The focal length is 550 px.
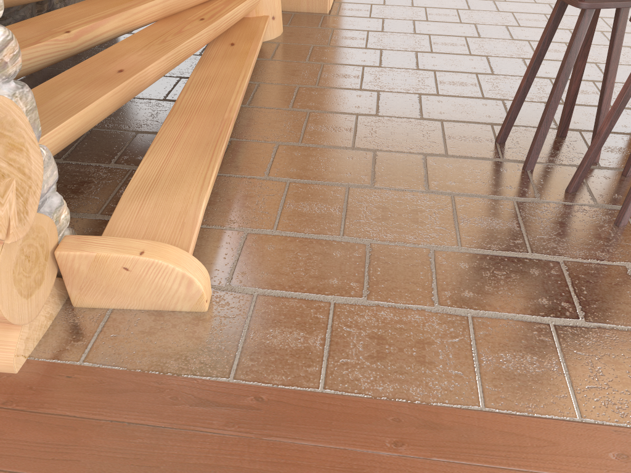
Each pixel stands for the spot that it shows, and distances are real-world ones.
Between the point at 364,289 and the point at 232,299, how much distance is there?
1.70 ft

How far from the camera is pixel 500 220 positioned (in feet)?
8.35

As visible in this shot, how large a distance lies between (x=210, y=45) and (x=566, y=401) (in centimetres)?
310

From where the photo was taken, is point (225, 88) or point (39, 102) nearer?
point (39, 102)

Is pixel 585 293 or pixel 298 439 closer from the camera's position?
pixel 298 439

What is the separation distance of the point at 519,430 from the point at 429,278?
704mm

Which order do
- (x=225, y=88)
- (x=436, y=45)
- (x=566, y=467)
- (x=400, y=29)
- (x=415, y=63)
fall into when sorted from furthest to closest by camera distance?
(x=400, y=29) > (x=436, y=45) > (x=415, y=63) > (x=225, y=88) > (x=566, y=467)

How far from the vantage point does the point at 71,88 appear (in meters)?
2.49

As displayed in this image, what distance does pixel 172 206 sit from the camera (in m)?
2.24

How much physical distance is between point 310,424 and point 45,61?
2.24m

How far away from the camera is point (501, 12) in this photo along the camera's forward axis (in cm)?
521

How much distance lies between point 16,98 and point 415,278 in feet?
5.11

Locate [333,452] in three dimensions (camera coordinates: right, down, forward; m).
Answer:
(0.05, 0.64, 1.61)

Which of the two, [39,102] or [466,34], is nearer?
[39,102]

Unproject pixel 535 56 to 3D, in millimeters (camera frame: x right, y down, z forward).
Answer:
(1132, -923, 2807)

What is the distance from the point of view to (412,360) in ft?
6.18

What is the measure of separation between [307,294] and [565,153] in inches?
72.9

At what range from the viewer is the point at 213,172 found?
245 cm

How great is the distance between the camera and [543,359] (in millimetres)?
1902

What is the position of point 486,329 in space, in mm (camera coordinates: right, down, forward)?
(628, 341, 2008)

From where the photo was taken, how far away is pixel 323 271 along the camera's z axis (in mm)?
2235

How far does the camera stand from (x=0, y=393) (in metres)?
1.74

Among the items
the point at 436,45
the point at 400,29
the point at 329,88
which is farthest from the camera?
the point at 400,29
